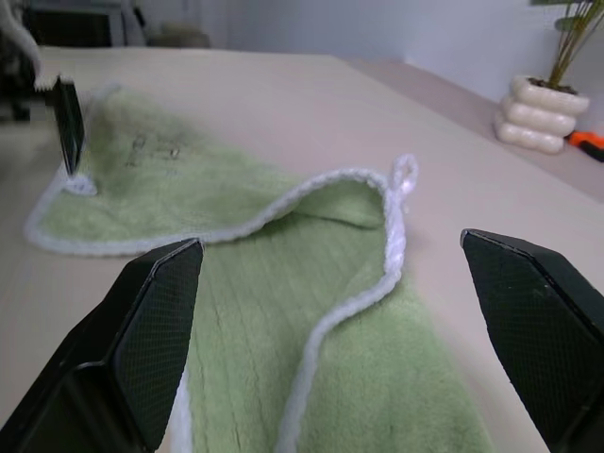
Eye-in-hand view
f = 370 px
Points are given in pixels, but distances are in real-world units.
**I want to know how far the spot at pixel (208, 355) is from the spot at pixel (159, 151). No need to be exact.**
About 22 centimeters, straight-line.

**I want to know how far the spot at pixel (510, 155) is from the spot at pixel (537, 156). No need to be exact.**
About 5 centimeters, straight-line.

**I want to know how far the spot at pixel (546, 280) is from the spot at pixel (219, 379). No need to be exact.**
About 14 centimeters, straight-line.

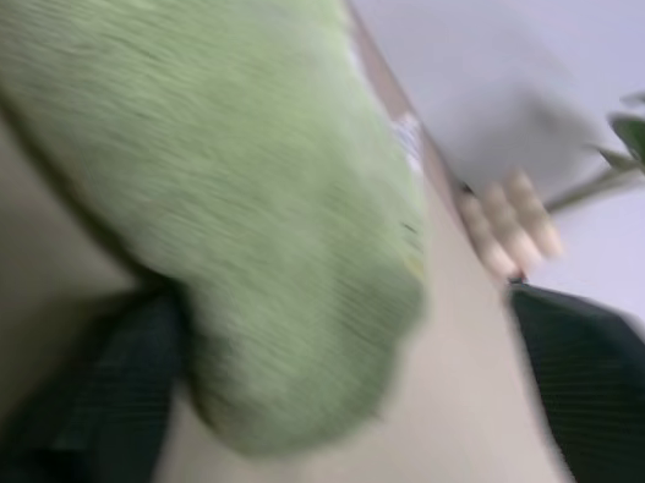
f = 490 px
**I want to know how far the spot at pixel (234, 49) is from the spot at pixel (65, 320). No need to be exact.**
About 5 centimeters, straight-line.

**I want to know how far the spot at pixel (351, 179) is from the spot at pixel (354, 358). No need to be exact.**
About 4 centimeters, straight-line.

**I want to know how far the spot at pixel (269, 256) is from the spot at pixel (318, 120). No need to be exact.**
About 3 centimeters, straight-line.

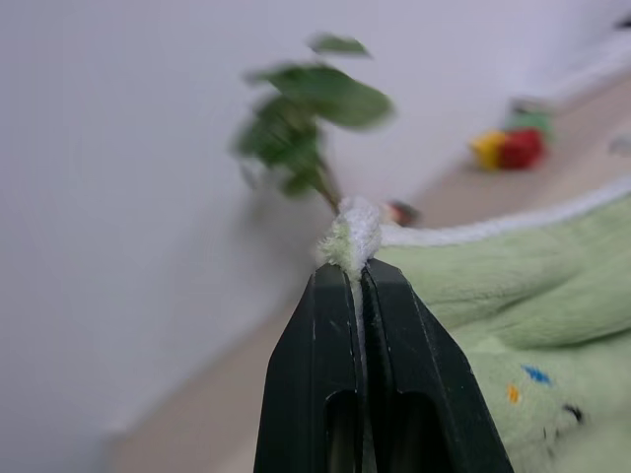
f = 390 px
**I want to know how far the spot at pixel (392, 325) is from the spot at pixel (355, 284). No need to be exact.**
About 2 centimeters, straight-line.

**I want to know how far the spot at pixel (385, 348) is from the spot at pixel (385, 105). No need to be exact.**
About 33 centimeters, straight-line.

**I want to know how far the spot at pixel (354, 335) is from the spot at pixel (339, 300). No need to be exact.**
About 1 centimeter, straight-line.

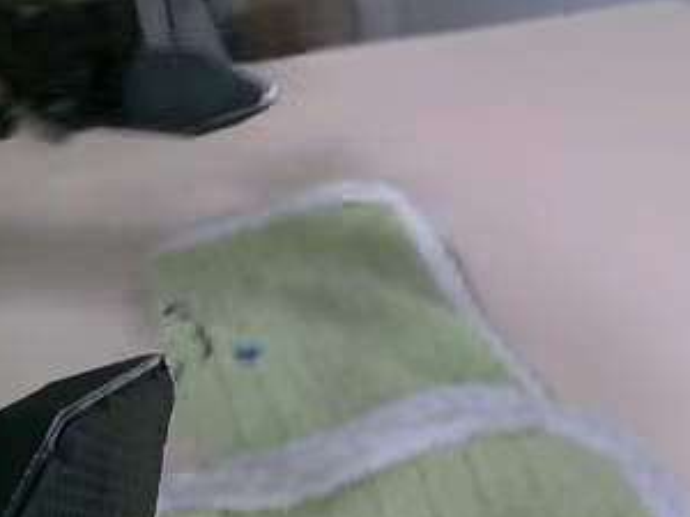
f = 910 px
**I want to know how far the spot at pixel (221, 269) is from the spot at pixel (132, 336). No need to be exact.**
About 5 centimeters, straight-line.

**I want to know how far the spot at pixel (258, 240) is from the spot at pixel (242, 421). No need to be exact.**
About 13 centimeters, straight-line.

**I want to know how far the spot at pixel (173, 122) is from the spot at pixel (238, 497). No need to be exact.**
About 11 centimeters, straight-line.

